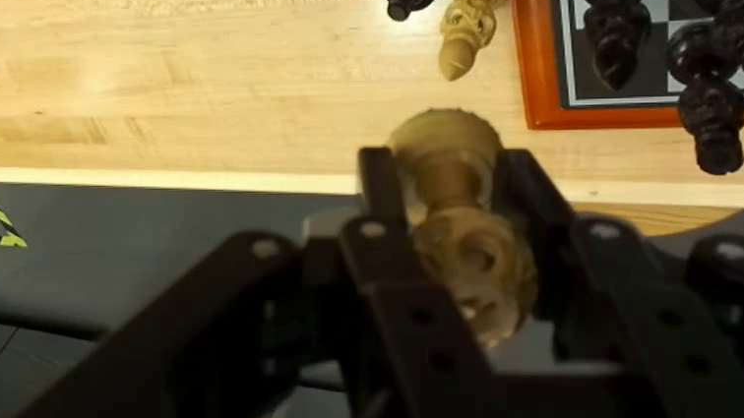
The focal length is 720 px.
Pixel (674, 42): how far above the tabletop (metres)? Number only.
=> 0.020
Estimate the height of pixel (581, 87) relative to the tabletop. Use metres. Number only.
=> 0.017
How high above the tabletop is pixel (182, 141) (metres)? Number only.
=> 0.000
